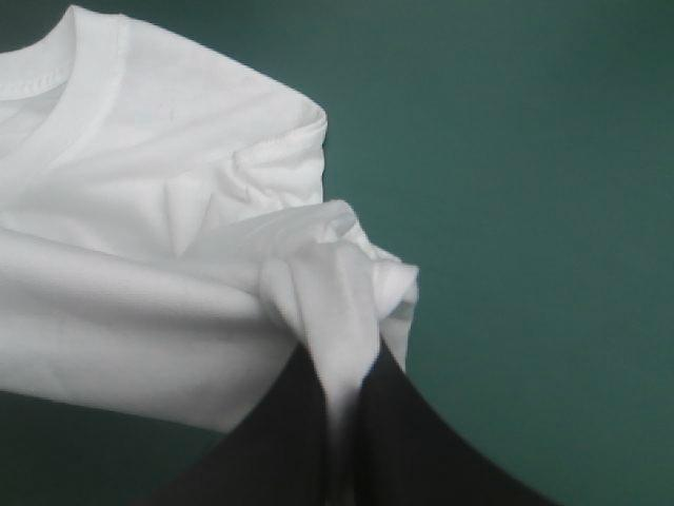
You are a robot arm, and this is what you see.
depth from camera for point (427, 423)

About 8.0 cm.

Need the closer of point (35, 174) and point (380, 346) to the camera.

Point (380, 346).

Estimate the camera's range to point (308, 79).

About 28.1 cm.

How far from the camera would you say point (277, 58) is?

About 28.1 cm.

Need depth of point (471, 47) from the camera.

About 28.6 cm.

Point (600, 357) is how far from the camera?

About 27.4 cm.

